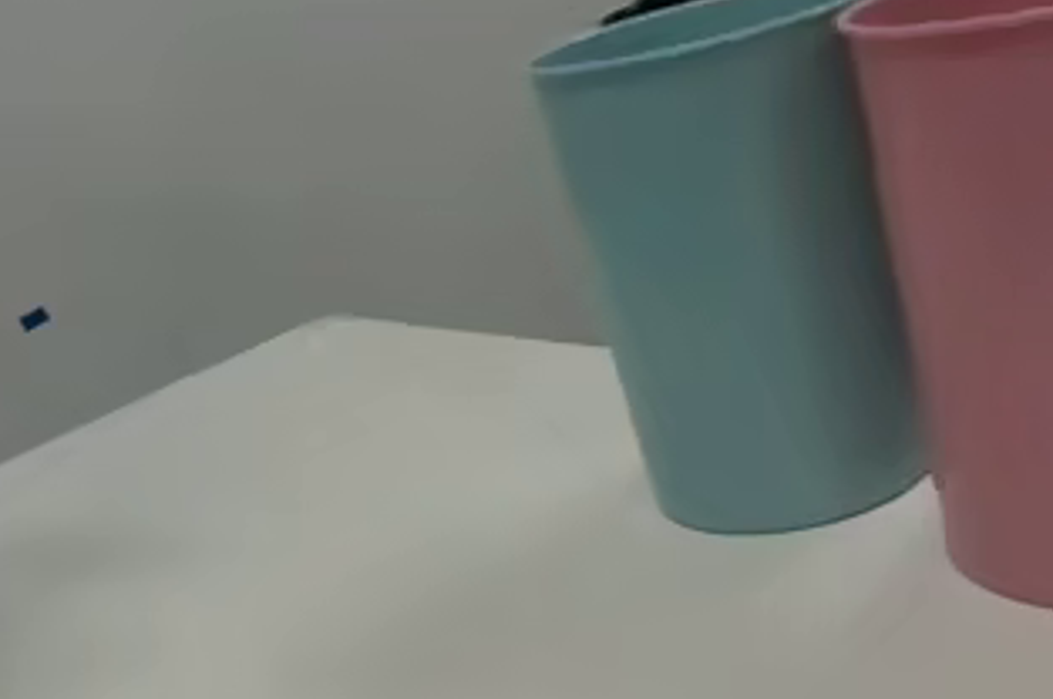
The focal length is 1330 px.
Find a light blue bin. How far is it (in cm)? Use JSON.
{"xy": [724, 196], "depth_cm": 53.9}
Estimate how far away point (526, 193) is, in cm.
194.8
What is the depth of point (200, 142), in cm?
160.1
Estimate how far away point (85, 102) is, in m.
1.504
